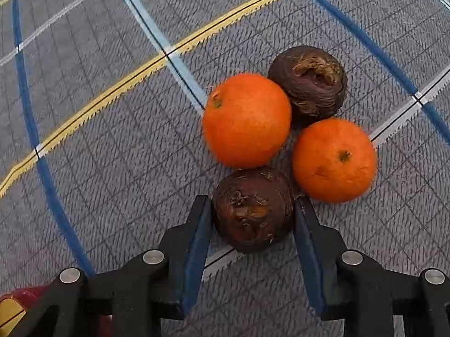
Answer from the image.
Looking through the camera, the orange at 245,120 is about one hundred six millimetres away.
The orange at 245,120 has a width of thirty-five millimetres.
